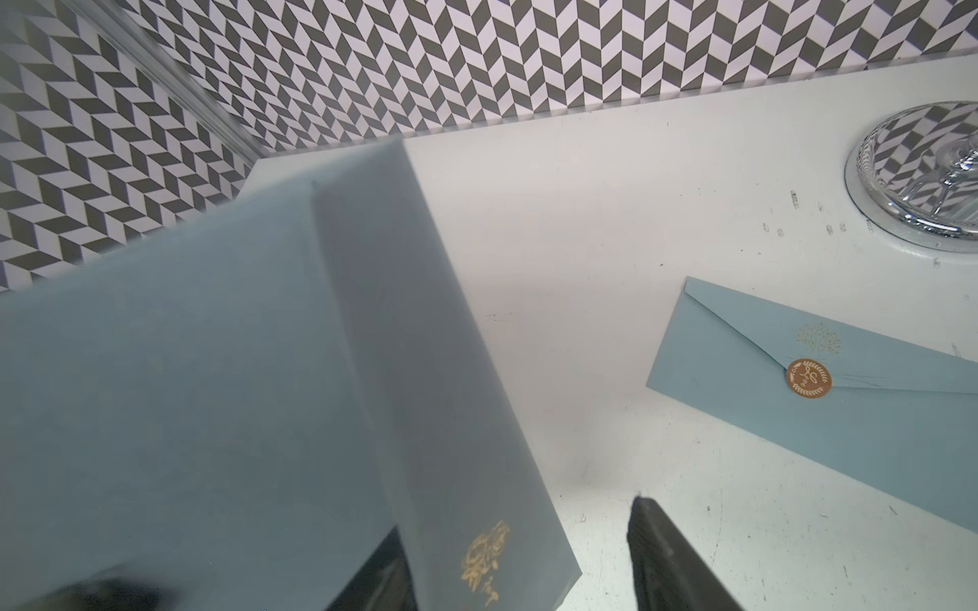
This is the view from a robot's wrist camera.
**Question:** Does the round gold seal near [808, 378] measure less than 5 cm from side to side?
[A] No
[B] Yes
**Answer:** B

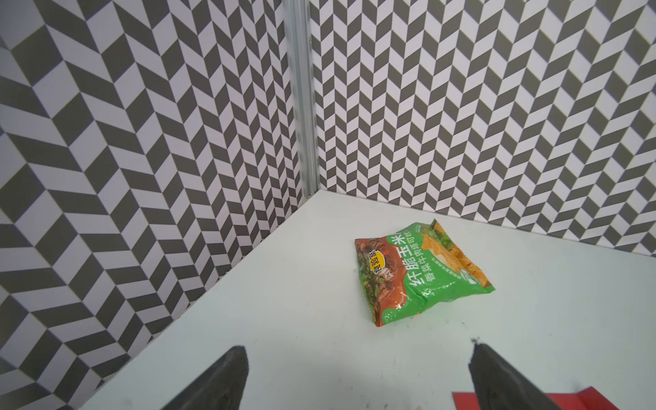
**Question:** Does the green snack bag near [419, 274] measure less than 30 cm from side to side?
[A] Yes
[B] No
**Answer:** A

